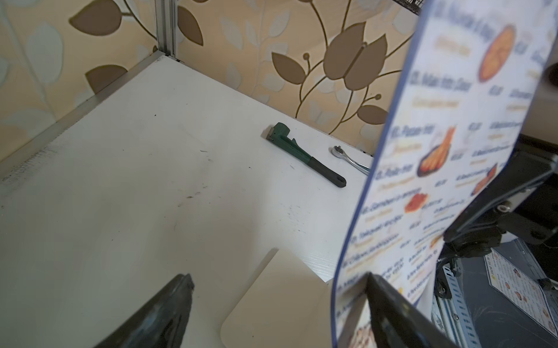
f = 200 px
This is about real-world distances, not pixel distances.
Q: Distance between the point at [79, 245] and the point at [149, 272] please
A rough figure will do.
A: roughly 9 cm
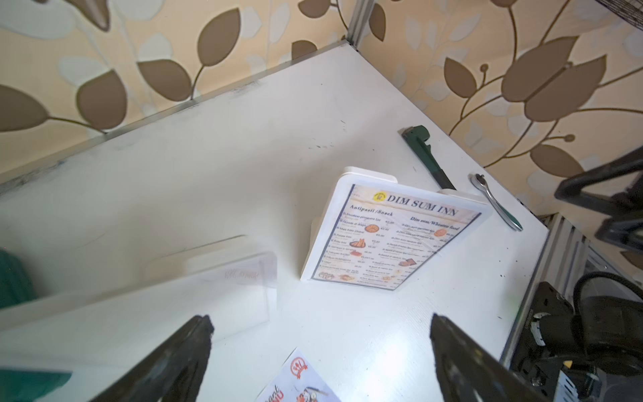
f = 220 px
Q: Distance between the point at [415, 86] and the point at [345, 115] please
A rough figure will do.
A: roughly 28 cm
